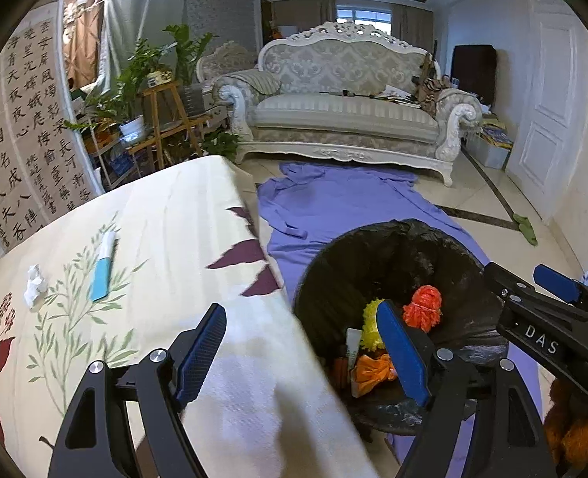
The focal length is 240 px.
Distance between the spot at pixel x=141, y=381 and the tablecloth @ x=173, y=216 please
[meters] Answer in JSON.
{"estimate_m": 0.226}
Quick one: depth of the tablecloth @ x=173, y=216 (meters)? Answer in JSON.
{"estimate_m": 0.250}
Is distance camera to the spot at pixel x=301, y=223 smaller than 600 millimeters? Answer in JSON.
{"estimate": false}
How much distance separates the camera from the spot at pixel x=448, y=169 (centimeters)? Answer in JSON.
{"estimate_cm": 138.6}
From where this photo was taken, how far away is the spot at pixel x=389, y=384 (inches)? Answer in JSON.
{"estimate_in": 10.1}
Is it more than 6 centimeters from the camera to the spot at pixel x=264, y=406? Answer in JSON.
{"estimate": true}
